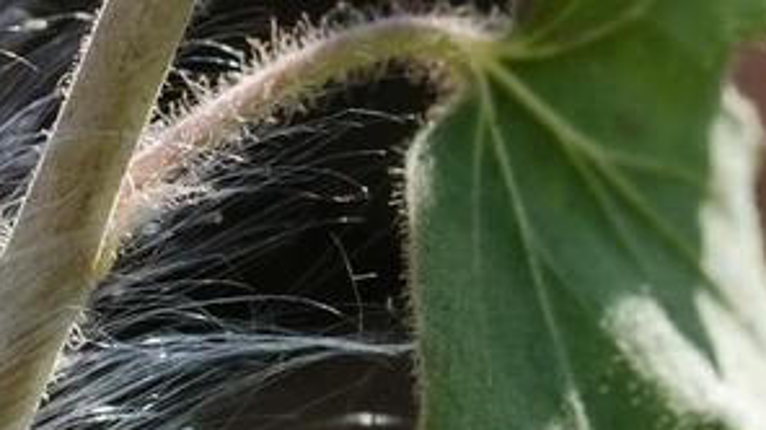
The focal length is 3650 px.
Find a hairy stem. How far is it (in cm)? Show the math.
Pixel: (288, 94)
Opposite edges: (117, 200), (487, 22)
Size in the image = √((487 − 117)² + (200 − 22)²) = 411 px
Physical size ≈ 1.7 cm
Distance = focal length × physical size ÷ size in the image = 3650 × 1.7 ÷ 411 = 15.1 cm
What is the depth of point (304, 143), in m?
0.159
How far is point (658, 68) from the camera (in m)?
0.160
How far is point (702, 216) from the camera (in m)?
0.160
